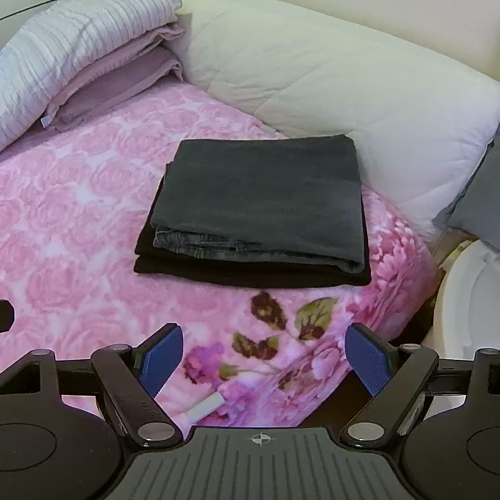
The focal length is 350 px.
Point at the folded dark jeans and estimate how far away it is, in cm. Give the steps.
Location: (262, 204)
Edge pixels: (153, 209), (360, 204)
Size in pixels = √((360 − 153)² + (209 − 204)²) = 207 px
Real size ≈ 31.9 cm
Distance = focal length × real size / size in pixels = 350 × 31.9 / 207 = 53.9 cm
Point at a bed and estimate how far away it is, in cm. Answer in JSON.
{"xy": [47, 247], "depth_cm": 57.3}
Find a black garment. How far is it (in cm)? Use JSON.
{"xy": [252, 274], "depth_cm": 48.4}
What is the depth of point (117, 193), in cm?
66.9
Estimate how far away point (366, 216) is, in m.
0.57
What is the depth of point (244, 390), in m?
0.40
